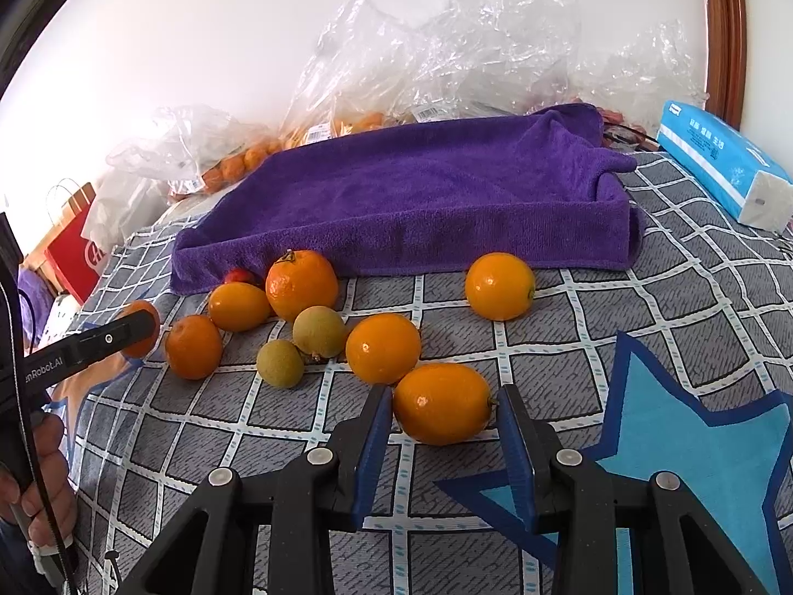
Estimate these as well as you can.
1. Sliding the blue tissue pack straight sideways out of the frame, which way is the longer trip, right or left?
a) left
b) right
a
2. Would the blue tissue pack have to move leftward in the image to sit directly above or below the small smooth orange @ <500, 284>?
a) yes
b) no
a
